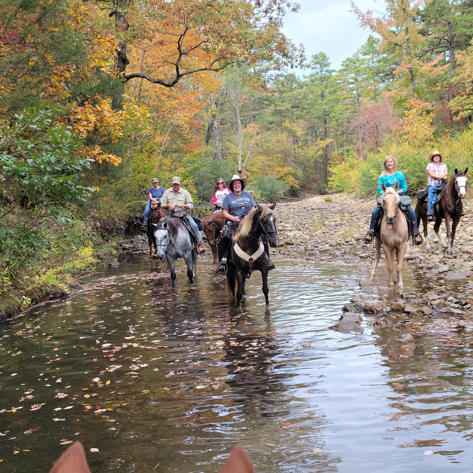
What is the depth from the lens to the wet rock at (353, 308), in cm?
839.8
